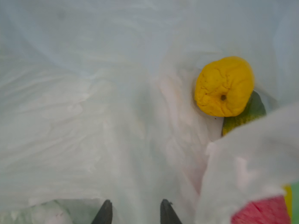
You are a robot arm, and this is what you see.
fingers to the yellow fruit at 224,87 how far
Looks like 154 millimetres.

